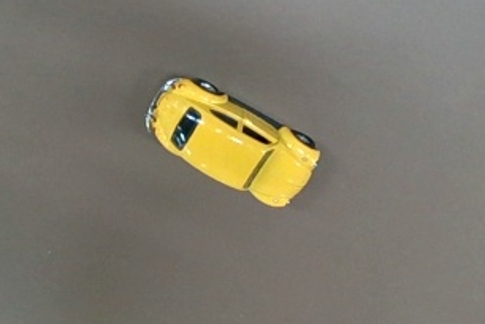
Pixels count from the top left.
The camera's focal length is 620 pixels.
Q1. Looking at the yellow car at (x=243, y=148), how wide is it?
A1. 48 mm

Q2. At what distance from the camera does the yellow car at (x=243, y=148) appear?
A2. 357 mm

